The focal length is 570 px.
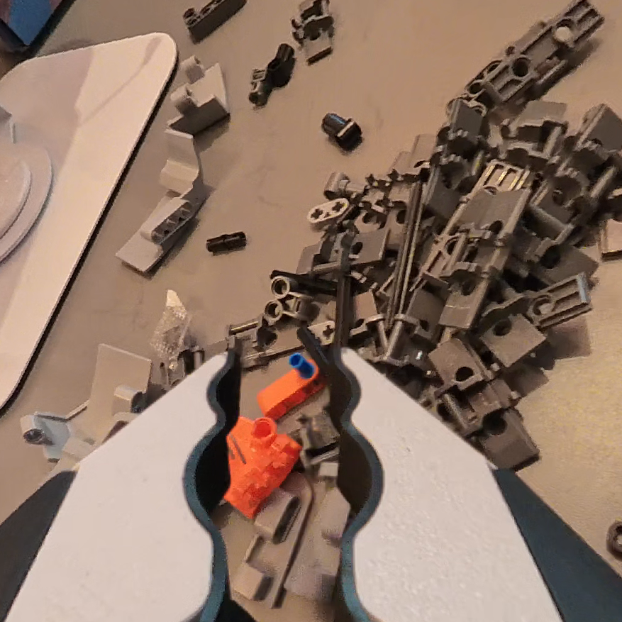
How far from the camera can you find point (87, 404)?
0.676 ft

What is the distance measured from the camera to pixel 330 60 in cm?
25.9

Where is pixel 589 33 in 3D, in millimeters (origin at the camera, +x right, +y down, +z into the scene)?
(84, -81, 199)

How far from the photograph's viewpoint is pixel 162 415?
105 mm

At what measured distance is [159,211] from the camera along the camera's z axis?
0.239 m

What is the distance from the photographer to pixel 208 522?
0.080m

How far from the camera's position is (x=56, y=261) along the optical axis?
27.2 cm

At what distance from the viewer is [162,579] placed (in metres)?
0.069

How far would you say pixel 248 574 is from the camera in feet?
0.495

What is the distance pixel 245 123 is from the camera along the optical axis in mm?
265

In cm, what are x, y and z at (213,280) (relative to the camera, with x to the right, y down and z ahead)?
(-4.0, -0.9, 22.6)

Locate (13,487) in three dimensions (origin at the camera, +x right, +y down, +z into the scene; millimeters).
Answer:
(-122, 73, 217)

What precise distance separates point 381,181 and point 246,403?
87 millimetres
